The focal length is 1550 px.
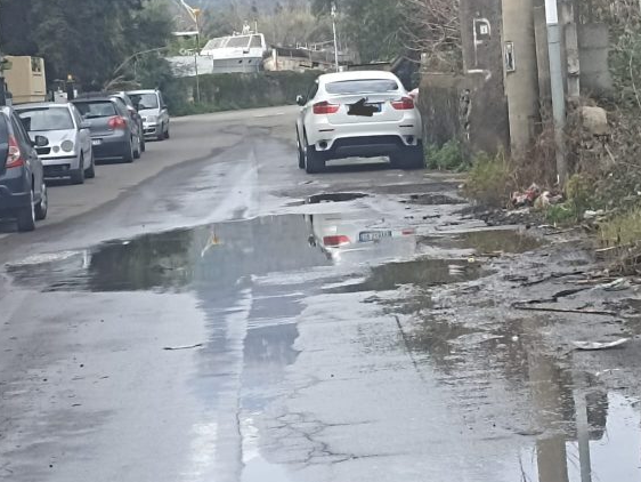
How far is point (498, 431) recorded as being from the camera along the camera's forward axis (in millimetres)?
7208

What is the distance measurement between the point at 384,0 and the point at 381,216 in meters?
29.0

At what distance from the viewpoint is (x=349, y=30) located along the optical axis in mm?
52030

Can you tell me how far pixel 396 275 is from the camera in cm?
1264

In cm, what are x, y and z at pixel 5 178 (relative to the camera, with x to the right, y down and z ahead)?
(-377, -74, 1867)

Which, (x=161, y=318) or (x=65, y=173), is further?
(x=65, y=173)

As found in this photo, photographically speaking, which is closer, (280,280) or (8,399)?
(8,399)

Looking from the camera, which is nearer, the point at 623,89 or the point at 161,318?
the point at 161,318

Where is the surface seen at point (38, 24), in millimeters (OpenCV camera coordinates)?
(-9342, -7156, 51537)

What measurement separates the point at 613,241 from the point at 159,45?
53287mm

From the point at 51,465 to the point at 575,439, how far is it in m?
2.40

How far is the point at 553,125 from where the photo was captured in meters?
17.2

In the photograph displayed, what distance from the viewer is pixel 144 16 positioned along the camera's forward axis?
64.7 m

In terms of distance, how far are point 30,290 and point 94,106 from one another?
23.3 meters

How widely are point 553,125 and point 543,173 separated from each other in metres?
0.58

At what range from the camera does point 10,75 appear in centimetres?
4995

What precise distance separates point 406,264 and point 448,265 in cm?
42

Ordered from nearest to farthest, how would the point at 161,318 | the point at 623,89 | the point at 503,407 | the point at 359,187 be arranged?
the point at 503,407 < the point at 161,318 < the point at 623,89 < the point at 359,187

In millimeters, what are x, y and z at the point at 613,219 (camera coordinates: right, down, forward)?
(2575, -185, 13603)

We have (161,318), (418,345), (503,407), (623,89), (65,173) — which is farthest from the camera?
(65,173)

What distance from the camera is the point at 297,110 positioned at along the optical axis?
7285 cm

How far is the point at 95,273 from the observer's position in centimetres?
1430

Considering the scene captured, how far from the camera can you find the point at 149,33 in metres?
62.0
